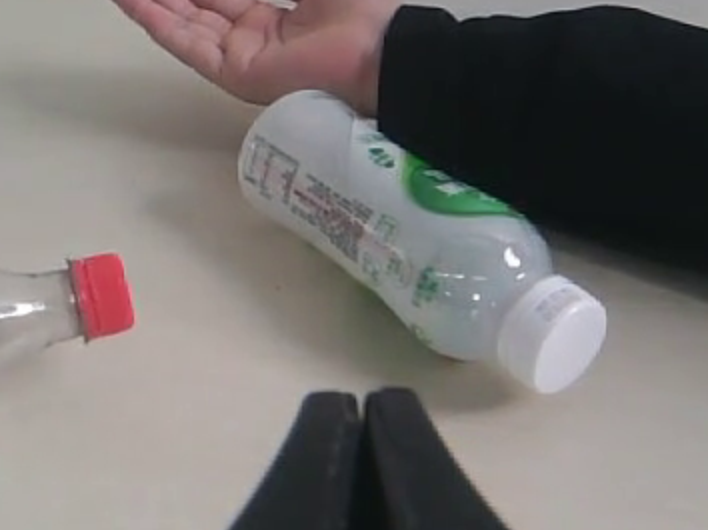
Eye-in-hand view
Please, the length of the bottle at x=457, y=263? Answer in a sentence. I'd guess 17 cm.
Check whether the width of the bottle at x=457, y=263 is under 10 cm. yes
What distance is the bottle at x=457, y=263 from the camera at? Answer in a sentence. That's 36 cm.
